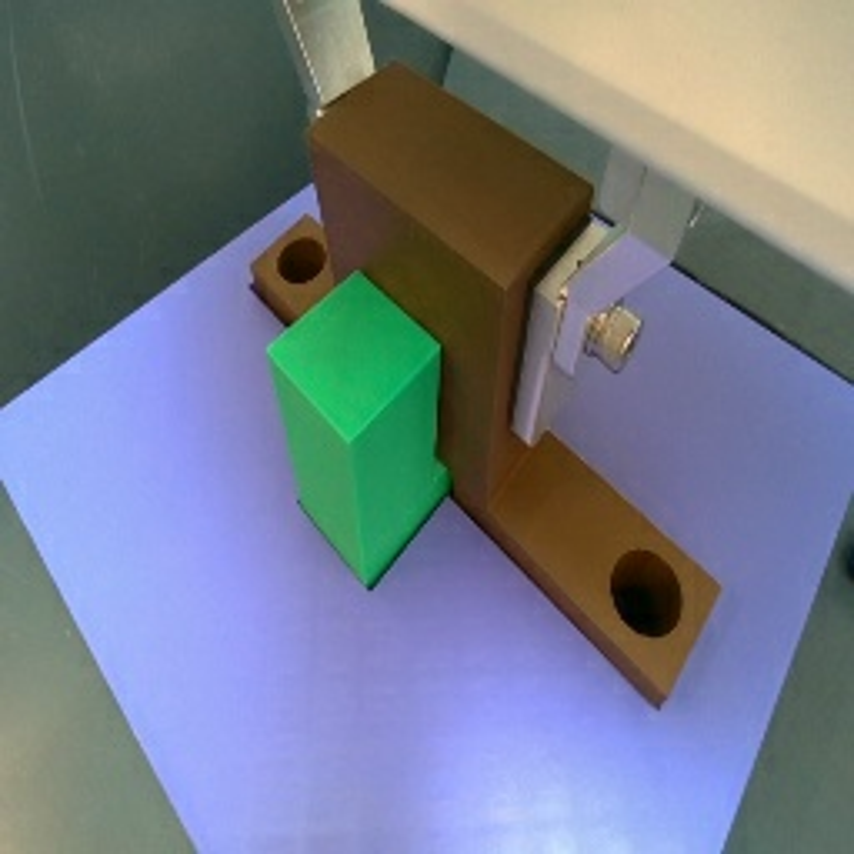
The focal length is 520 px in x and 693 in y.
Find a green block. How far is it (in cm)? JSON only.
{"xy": [358, 378], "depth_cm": 12.1}
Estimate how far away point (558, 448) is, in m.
0.167
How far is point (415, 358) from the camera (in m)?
0.124
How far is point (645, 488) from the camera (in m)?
0.171
